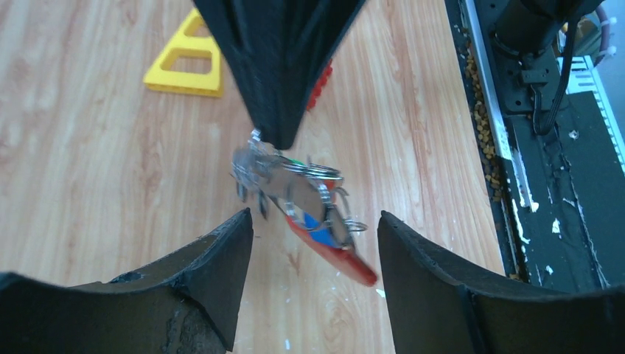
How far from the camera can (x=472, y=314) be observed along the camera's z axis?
61mm

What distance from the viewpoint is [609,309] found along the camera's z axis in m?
0.037

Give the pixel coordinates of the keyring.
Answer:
(313,195)

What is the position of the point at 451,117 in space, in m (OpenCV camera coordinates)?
(0.150, -0.070, 0.359)

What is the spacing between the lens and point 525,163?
33.9 centimetres

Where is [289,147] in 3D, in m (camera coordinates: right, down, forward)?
(-0.013, -0.014, 0.139)

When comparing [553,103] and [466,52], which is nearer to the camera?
[553,103]

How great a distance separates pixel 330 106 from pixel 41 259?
352mm

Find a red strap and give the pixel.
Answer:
(335, 254)

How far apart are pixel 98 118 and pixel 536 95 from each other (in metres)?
0.512

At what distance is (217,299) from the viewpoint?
96 millimetres

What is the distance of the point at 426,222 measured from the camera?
0.324 meters

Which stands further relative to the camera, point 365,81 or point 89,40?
point 89,40

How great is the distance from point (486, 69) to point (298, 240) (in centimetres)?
29.8

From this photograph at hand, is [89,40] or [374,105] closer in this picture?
[374,105]

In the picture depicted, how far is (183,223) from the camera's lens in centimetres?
33.7

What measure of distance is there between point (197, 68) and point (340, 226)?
0.356 metres

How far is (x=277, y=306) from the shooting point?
0.306 metres

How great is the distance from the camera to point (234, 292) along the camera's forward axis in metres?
0.116
